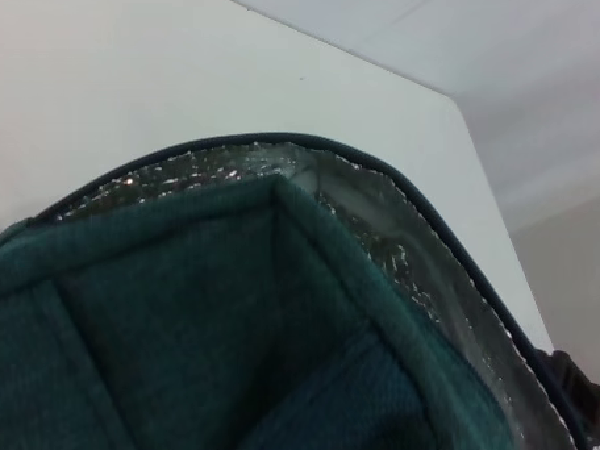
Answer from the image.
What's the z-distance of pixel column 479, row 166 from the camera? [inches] Roughly 34.7 inches from the viewpoint.
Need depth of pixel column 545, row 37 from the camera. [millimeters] I'd say 788 millimeters.
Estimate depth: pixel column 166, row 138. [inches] It's roughly 17.7 inches from the lens.
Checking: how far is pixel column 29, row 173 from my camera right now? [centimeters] Its depth is about 35.8 centimeters.
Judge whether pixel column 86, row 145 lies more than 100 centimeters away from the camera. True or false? False.
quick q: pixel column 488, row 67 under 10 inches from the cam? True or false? False.
